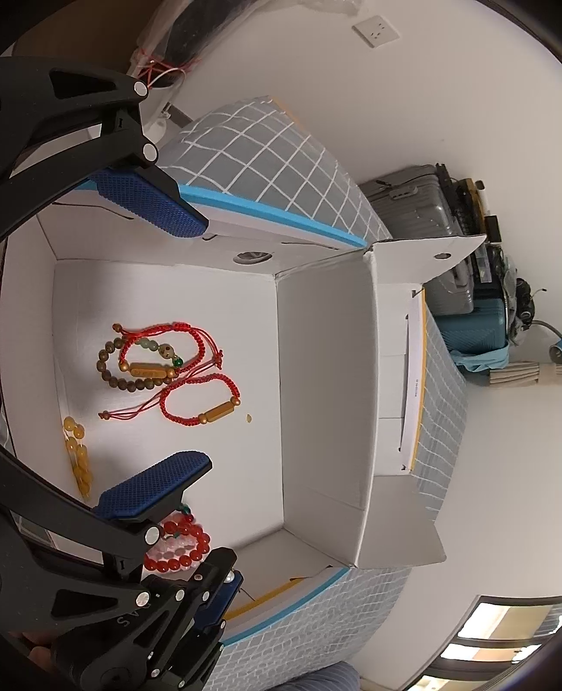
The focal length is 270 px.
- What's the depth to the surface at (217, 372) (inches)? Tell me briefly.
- It's about 9.5 in away.
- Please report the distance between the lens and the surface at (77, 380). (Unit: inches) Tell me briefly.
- 6.4 in, roughly.
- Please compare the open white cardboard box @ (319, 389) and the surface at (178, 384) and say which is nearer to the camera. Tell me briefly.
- The surface at (178, 384), it seems.
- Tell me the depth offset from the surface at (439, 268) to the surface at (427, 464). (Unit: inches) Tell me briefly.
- Around 18.9 in deeper.
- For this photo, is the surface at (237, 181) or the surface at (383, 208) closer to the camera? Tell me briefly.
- I'd say the surface at (237, 181).
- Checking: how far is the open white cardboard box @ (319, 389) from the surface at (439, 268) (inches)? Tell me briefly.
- Estimated: 8.4 in.
